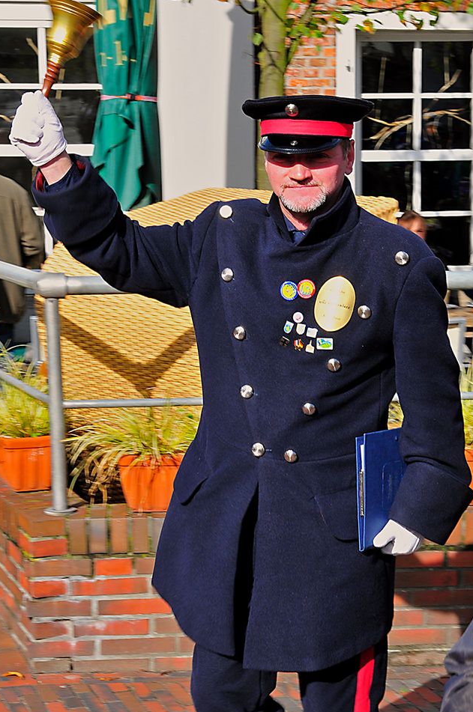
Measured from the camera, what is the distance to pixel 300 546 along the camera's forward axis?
8.67 ft

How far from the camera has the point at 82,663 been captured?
13.1 ft

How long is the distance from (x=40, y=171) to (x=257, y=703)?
4.42 ft

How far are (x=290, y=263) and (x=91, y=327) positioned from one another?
1977 millimetres

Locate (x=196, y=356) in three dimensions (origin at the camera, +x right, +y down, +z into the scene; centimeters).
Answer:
(-16, 0, 456)

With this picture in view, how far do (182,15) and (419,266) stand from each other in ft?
18.9

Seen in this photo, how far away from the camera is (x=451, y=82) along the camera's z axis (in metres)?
8.69

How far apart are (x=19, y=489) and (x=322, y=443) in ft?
6.31

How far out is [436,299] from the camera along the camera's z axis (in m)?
2.64

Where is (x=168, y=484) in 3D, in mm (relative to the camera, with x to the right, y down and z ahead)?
(-236, 444, 4013)

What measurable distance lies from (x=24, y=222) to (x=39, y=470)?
102 inches

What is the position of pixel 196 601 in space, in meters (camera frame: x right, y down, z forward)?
(-0.09, 0.57, 2.69)

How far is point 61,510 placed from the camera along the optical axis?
3994 millimetres

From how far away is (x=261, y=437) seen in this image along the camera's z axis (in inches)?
105

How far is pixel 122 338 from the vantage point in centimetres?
453

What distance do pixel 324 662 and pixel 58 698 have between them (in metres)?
1.46

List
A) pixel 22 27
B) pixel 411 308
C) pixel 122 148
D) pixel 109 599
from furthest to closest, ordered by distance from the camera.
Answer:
pixel 22 27 > pixel 122 148 > pixel 109 599 > pixel 411 308

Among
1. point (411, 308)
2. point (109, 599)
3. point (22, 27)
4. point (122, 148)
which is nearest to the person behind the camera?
point (411, 308)

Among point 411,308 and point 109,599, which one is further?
point 109,599

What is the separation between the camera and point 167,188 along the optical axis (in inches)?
319

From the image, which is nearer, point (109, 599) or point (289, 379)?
point (289, 379)

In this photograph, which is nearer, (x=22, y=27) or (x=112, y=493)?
(x=112, y=493)

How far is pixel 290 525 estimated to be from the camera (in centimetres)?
265
